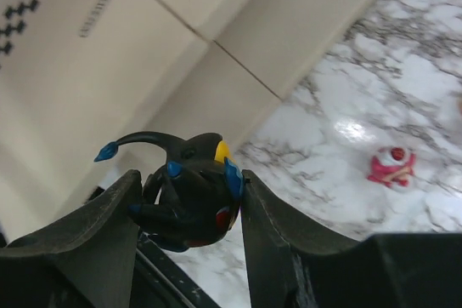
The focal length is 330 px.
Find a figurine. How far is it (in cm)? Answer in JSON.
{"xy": [391, 165], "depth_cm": 31.0}
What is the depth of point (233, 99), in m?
0.424
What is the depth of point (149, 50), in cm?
23.2
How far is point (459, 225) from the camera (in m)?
0.327
